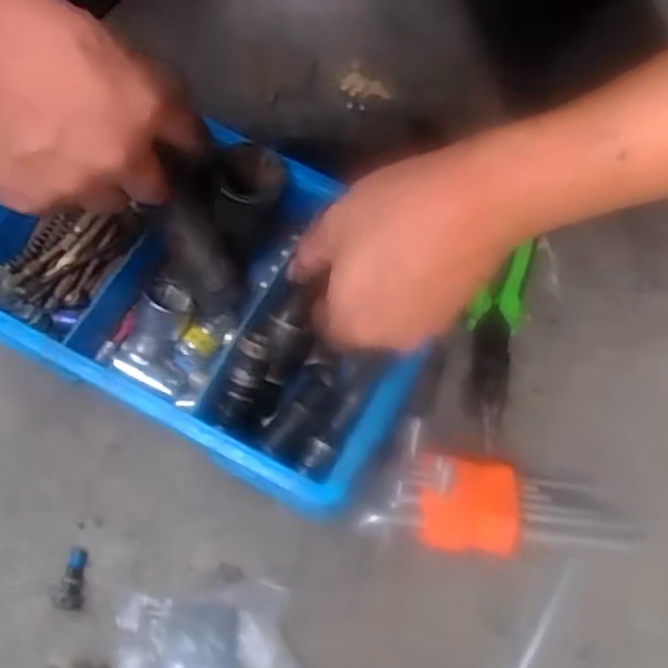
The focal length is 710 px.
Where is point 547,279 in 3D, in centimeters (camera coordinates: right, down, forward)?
(14.3, -3.7, 47.3)

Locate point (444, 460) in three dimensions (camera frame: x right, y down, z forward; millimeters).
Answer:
(62, 72, 401)

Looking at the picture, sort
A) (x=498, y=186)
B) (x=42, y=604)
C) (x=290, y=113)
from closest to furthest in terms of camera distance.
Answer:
(x=498, y=186)
(x=42, y=604)
(x=290, y=113)

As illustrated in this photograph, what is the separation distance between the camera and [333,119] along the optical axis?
512 mm

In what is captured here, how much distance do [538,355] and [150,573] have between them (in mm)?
267

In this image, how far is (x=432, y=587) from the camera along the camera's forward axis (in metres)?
0.400

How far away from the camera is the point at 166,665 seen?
0.375 metres

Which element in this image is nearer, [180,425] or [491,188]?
[491,188]

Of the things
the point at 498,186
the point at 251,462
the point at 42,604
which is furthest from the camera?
the point at 42,604

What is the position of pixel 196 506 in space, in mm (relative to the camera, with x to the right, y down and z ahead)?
(-80, 101, 418)

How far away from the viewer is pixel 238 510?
0.415m

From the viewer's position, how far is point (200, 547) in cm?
40.7

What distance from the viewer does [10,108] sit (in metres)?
0.282

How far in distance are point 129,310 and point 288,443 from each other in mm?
125

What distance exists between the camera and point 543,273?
0.475 metres

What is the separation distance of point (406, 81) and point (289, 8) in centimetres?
11.6

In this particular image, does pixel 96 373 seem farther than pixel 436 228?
Yes

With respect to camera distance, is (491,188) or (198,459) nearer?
(491,188)

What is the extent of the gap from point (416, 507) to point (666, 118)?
0.233 meters

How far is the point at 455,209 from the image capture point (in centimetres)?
30.7

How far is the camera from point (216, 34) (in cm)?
52.8

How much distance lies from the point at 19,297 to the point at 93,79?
18.2 cm

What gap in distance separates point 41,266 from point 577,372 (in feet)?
1.121
